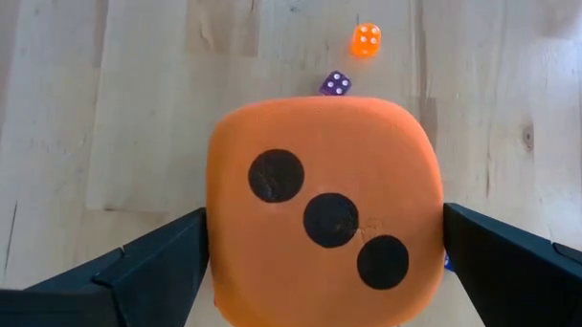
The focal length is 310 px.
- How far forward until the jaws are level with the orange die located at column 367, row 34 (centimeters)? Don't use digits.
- ten centimetres
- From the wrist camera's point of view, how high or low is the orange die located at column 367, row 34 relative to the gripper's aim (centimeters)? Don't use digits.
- up by seven centimetres
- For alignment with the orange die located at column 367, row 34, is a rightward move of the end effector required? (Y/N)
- Y
